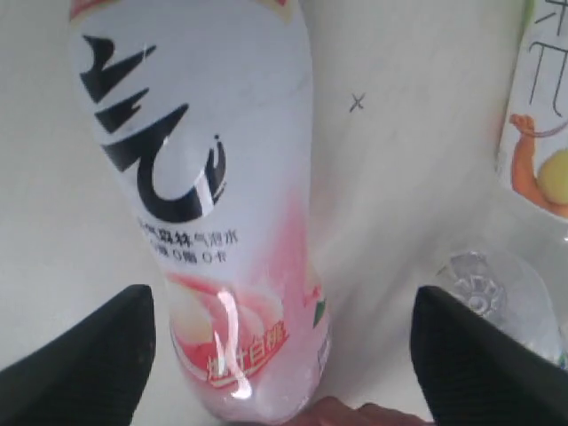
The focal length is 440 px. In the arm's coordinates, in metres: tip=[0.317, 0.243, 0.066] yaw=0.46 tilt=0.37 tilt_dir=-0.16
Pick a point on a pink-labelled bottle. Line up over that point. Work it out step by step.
Pink-labelled bottle: at (205, 177)
Where the gripper would land: (258, 257)
Gap right in the picture: about -0.016 m
Gap up in the picture: about 0.033 m
Picture right, in the arm's axes = (cos(yaw), sin(yaw)) = (cos(0.46), sin(0.46)) = (0.896, 0.444)
Picture up, in the arm's axes = (-sin(yaw), cos(yaw)) = (-0.444, 0.896)
Move = gap right * picture right + gap up * picture up = -0.016 * (0.896, 0.444) + 0.033 * (-0.444, 0.896) = (-0.029, 0.022) m
Target = tip + move = (0.317, 0.243) + (-0.029, 0.022) = (0.288, 0.265) m
Length of the move = sqrt((-0.029)^2 + 0.022^2) = 0.036 m
Lined up before the move (within 0.02 m)? 0.036 >= 0.02, so no
